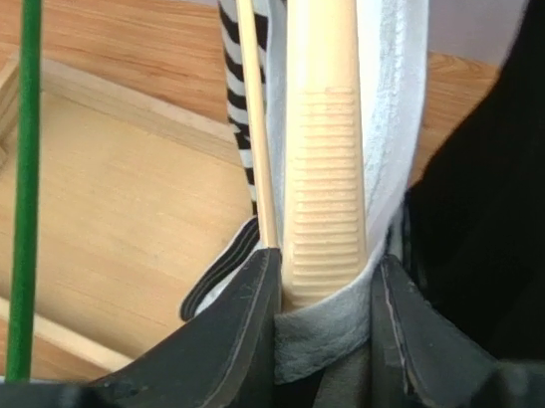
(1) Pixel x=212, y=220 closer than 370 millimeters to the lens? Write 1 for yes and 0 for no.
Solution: 0
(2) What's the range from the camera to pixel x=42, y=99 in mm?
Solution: The depth of pixel x=42, y=99 is 686 millimeters.
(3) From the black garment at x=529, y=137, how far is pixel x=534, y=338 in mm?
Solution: Straight-line distance, the black garment at x=529, y=137 to pixel x=534, y=338: 81 millimeters.
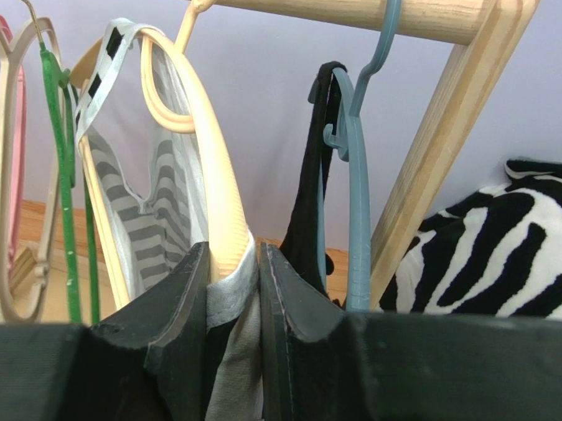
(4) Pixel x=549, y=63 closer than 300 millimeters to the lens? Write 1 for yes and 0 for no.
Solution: 0
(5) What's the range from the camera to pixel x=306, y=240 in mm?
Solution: The depth of pixel x=306, y=240 is 333 millimeters.
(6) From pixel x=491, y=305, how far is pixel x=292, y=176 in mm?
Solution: Straight-line distance, pixel x=491, y=305 to pixel x=292, y=176: 347 millimeters.
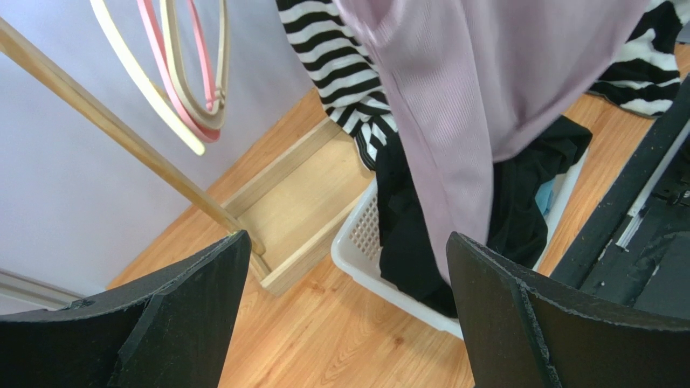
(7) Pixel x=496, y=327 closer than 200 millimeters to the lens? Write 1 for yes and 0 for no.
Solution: 1
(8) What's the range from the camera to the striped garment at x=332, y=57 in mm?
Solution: The depth of the striped garment at x=332, y=57 is 631 millimeters.
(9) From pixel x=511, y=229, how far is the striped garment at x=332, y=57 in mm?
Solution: Straight-line distance, pixel x=511, y=229 to the striped garment at x=332, y=57: 424 millimeters.
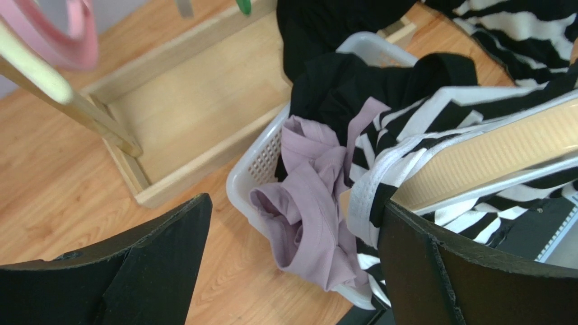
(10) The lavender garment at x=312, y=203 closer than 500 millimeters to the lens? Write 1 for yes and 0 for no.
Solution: 1
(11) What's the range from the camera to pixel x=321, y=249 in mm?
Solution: The depth of pixel x=321, y=249 is 335 millimeters.
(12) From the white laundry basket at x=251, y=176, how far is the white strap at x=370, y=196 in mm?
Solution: Straight-line distance, the white laundry basket at x=251, y=176 to the white strap at x=370, y=196: 304 millimeters.
